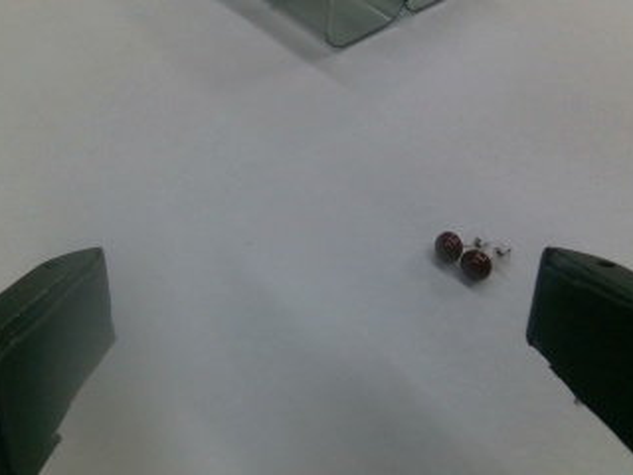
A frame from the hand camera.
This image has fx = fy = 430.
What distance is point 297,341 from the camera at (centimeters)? approximately 15.0 centimeters
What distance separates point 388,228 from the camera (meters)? approximately 0.176 meters
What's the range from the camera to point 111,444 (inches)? approximately 5.1 inches
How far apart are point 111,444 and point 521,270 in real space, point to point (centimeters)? approximately 15.5 centimeters
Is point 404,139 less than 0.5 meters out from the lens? yes
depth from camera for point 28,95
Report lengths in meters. approximately 0.214 meters
